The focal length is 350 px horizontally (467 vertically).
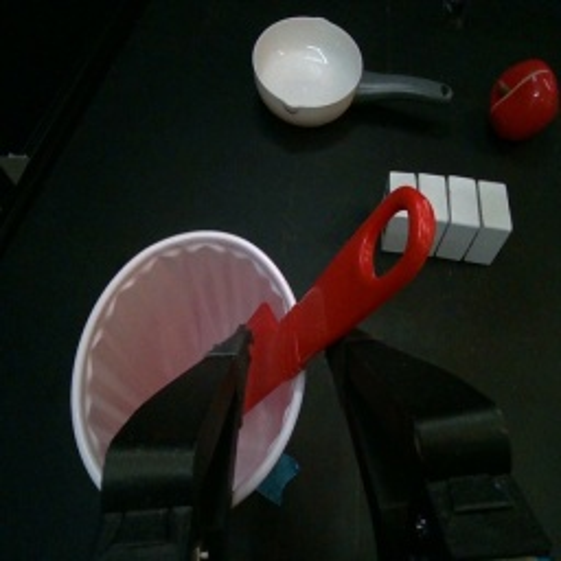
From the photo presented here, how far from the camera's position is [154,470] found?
0.069 meters

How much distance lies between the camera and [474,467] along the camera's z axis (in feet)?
0.235

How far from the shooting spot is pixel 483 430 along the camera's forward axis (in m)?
0.072

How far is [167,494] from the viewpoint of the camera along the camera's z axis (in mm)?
69

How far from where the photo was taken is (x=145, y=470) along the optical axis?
6.9cm

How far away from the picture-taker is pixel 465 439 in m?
0.072

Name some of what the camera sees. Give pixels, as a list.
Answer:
- red cup [154,329]
- red plastic knife [358,268]

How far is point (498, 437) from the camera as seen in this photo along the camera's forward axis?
7.2cm

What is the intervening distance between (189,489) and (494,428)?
0.064 meters

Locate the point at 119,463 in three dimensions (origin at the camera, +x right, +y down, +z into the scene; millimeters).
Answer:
(-33, 28, 69)

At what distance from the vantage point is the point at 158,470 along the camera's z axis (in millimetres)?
69

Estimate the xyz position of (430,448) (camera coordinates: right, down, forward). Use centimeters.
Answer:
(3.1, 2.6, 7.1)
